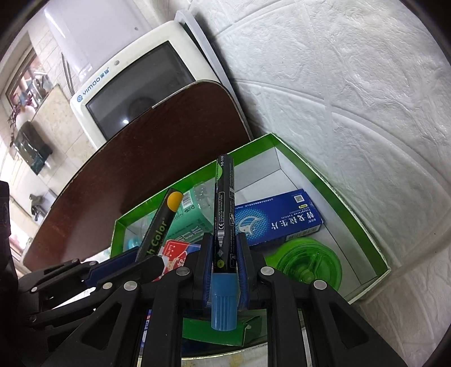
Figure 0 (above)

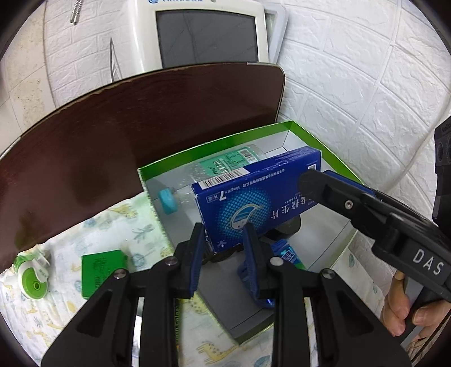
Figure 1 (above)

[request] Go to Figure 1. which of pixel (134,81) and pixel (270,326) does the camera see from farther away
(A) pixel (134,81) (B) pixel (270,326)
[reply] (A) pixel (134,81)
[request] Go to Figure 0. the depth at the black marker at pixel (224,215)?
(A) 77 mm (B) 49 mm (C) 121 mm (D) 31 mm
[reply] (C) 121 mm
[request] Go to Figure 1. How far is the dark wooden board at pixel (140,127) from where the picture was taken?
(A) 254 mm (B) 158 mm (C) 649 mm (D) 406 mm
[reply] (B) 158 mm
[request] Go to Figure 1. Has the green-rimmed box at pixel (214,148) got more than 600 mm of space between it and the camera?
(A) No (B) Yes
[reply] (A) No
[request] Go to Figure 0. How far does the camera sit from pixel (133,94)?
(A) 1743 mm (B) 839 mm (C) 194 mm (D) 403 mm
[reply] (C) 194 mm
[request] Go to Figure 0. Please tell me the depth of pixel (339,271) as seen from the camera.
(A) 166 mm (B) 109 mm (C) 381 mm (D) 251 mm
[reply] (B) 109 mm
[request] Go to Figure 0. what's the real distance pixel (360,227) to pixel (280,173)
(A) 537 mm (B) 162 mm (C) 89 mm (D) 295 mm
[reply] (B) 162 mm
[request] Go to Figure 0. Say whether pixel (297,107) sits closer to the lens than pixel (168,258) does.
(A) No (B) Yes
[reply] (B) Yes
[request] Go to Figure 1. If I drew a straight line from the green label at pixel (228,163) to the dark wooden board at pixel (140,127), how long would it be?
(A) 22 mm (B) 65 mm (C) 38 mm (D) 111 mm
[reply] (D) 111 mm
